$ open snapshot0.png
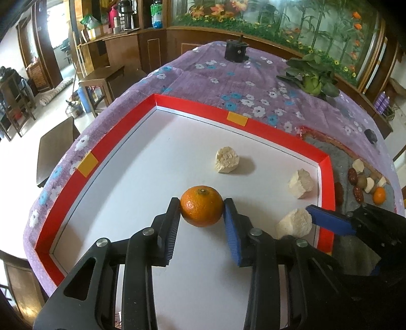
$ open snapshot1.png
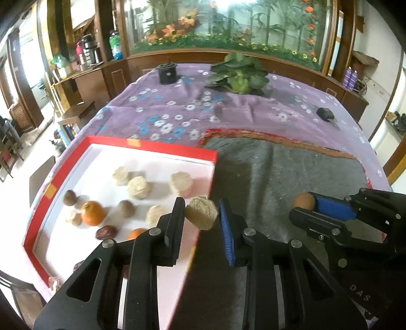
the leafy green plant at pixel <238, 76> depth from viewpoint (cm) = 34.7
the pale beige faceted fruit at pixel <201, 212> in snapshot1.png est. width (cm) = 2.5
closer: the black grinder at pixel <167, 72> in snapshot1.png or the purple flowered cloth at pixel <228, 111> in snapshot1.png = purple flowered cloth
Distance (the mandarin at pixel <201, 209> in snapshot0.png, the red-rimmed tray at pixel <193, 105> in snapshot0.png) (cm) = 14.2
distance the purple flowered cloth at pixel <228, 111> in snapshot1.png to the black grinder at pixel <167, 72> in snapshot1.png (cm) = 25.2
